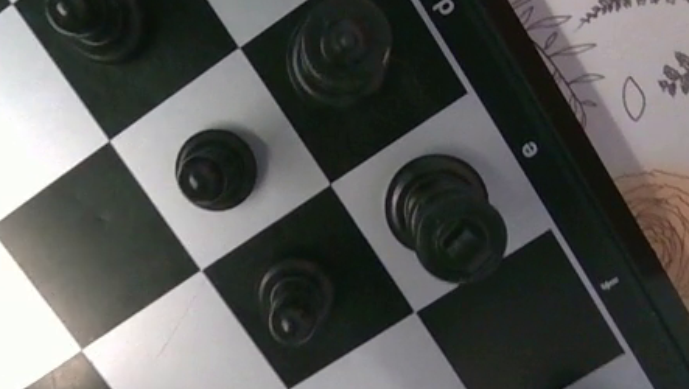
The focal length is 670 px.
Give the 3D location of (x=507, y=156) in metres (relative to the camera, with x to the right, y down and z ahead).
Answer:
(0.031, -0.007, 0.134)

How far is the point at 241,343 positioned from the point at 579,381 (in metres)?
0.07

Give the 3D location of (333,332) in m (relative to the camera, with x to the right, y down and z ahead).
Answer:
(-0.002, 0.029, 0.137)

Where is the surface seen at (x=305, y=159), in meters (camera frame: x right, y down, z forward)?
(-0.008, -0.007, 0.133)

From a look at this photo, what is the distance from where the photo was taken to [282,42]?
13.0 centimetres

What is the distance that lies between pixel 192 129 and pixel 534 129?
2.62 inches

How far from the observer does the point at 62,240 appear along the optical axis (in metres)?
0.13

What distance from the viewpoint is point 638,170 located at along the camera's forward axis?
0.502ft

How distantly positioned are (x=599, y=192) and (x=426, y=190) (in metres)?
0.04

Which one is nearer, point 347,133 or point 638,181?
point 347,133

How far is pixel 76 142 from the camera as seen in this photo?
0.427ft

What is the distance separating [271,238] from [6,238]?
55 millimetres

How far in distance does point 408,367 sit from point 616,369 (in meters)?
0.04

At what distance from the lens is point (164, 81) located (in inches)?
5.10

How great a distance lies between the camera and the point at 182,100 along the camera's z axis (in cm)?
13.0

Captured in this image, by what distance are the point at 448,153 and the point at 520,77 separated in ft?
0.06

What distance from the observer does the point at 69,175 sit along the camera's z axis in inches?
5.15

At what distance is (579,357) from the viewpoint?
0.14m

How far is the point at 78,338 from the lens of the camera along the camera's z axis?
135mm

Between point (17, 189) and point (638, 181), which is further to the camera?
point (638, 181)
